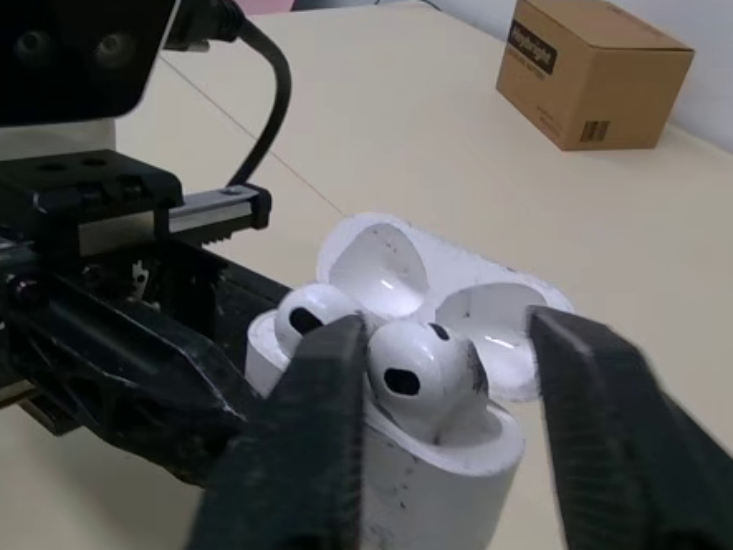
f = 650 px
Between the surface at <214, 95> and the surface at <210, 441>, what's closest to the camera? surface at <210, 441>
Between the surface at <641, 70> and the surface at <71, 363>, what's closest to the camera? surface at <71, 363>
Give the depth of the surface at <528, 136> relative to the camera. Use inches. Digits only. 22.1
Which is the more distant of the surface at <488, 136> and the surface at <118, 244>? surface at <488, 136>
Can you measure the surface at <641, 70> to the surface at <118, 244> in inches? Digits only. 19.6
